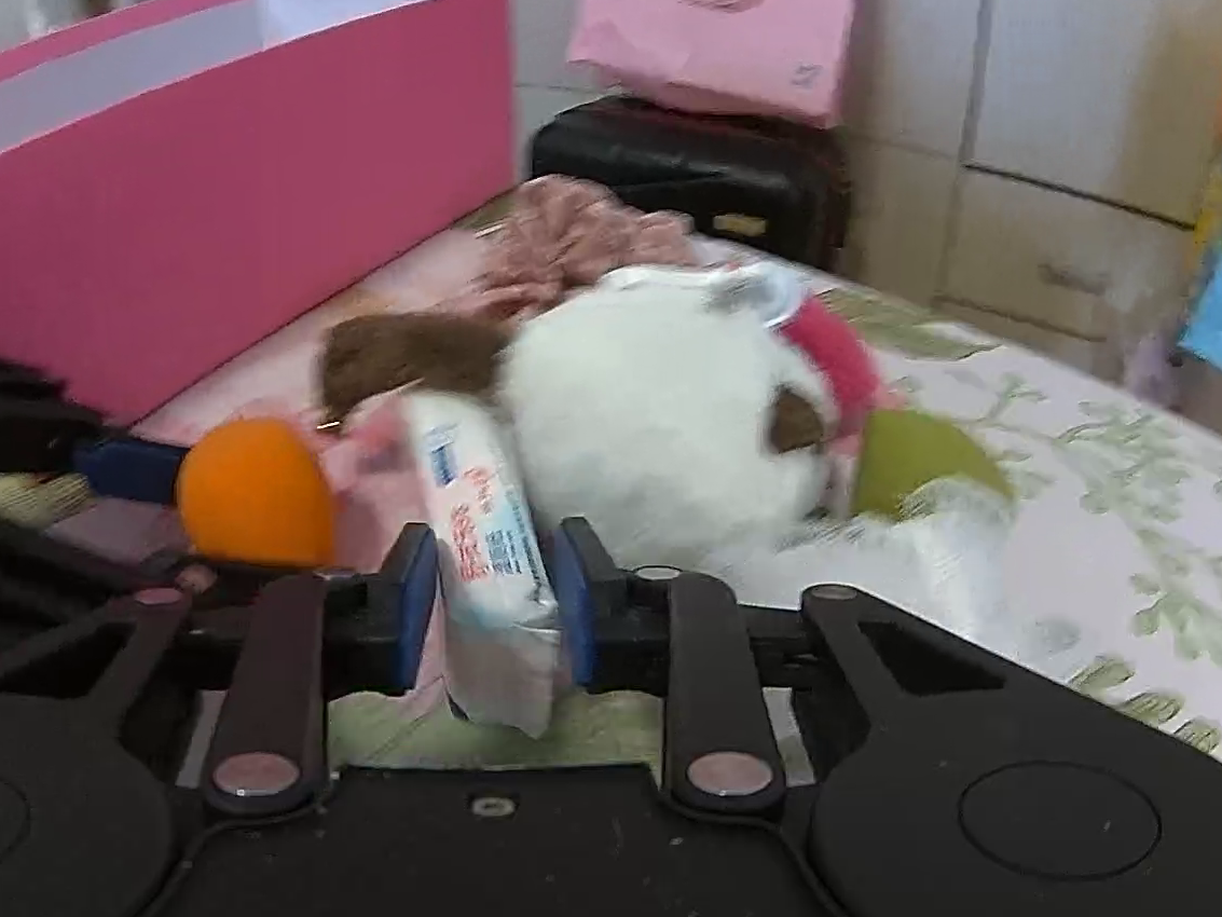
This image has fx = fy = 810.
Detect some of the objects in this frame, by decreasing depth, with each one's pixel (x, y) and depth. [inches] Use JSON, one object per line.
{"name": "black suitcase", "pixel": [781, 189], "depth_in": 30.4}
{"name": "pink scrunchie", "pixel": [560, 235], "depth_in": 10.8}
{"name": "white plush toy", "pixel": [689, 434], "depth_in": 6.8}

